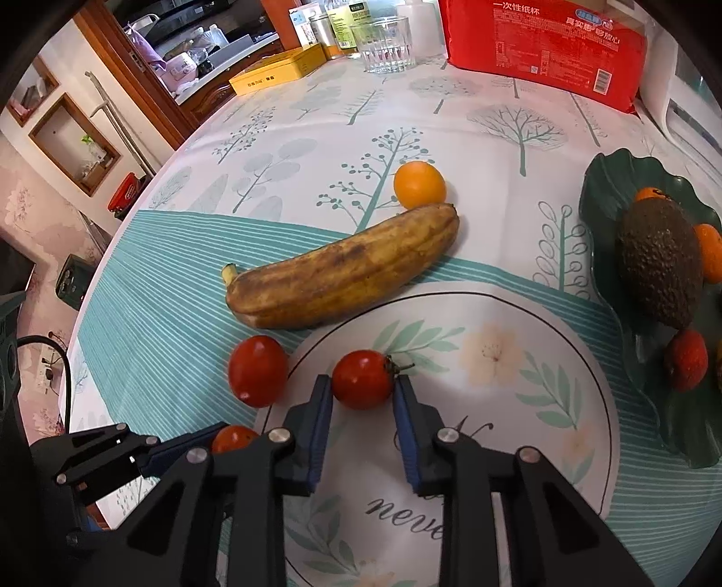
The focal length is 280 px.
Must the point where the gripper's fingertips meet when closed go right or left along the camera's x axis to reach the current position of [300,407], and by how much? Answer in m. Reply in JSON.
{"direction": "left", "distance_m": 0.024}

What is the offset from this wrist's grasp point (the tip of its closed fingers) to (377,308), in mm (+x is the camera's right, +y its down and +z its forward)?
(7, -38, 19)

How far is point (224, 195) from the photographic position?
0.233 m

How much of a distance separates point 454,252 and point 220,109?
56.6 centimetres

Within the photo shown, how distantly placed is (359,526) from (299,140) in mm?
316

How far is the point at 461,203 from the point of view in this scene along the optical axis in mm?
160

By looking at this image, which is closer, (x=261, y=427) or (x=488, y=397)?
(x=488, y=397)

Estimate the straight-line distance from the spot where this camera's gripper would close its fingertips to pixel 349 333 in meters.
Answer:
0.031

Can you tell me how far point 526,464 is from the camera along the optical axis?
61 mm

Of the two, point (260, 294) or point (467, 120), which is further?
point (467, 120)

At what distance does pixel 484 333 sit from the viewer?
12.8 centimetres

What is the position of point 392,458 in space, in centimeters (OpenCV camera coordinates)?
(1.4, 7.0, 11.7)

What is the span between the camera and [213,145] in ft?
1.008

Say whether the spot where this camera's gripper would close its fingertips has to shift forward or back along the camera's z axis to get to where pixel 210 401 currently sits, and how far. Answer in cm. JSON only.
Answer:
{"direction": "forward", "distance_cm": 2.2}

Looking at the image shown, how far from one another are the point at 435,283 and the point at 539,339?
6.4 cm

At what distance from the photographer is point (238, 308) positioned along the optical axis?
13.9 centimetres

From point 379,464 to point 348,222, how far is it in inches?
5.71

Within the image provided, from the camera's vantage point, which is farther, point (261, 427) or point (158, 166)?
point (158, 166)

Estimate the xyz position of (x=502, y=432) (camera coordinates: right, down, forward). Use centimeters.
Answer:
(6.5, 5.7, 10.8)

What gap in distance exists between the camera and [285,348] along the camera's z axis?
0.499 feet

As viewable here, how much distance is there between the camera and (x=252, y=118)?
1.008 ft

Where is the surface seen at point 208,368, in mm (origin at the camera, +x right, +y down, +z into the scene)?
(-103, 38, 161)

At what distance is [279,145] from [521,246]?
0.821ft

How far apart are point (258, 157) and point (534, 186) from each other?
26.1 centimetres

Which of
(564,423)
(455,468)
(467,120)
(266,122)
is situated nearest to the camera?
(455,468)

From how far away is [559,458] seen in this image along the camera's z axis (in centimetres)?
9.4

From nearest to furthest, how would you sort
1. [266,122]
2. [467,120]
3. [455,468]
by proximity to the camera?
[455,468]
[467,120]
[266,122]
